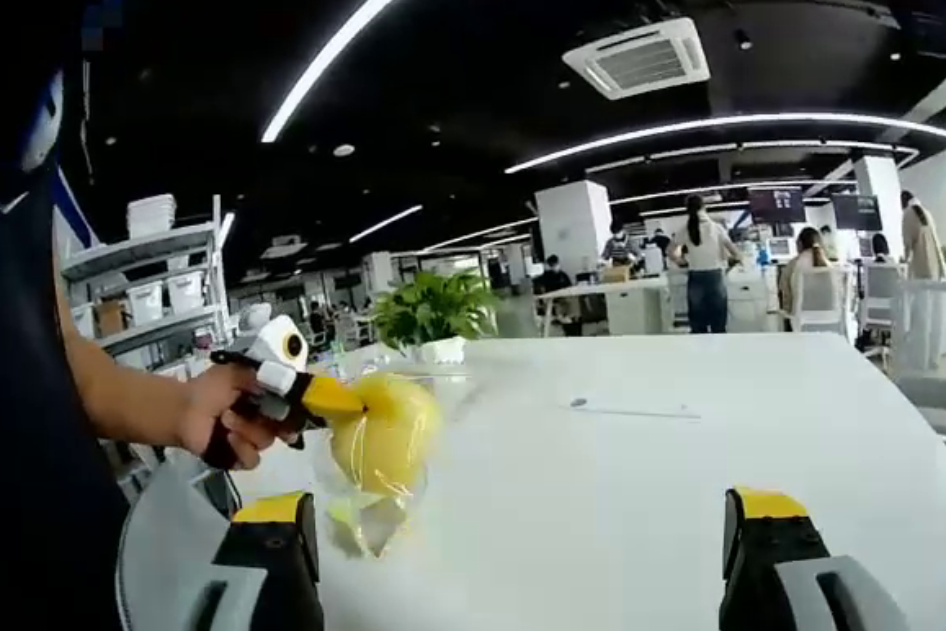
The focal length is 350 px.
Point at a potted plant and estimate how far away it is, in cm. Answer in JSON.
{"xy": [437, 311], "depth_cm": 90.6}
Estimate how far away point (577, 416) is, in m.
0.638
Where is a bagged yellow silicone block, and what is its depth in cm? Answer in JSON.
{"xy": [378, 448], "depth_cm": 20.5}
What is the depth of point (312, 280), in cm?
533.4
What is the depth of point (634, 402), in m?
0.648
